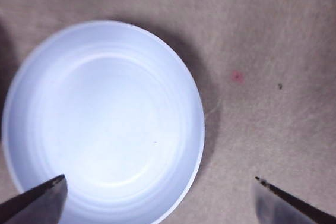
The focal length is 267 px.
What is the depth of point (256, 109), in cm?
24.1
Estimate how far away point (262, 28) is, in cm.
24.0
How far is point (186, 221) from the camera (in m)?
0.26
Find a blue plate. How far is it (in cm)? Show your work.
Pixel: (103, 129)
Edge pixels: (30, 54), (179, 203)
Apparent size = sqrt((179 - 30)^2 + (203 - 54)^2) = 211 px
Physical size ≈ 20.0 cm
Depth = focal length * physical size / apparent size = 267 * 20.0 / 211 = 25.3 cm
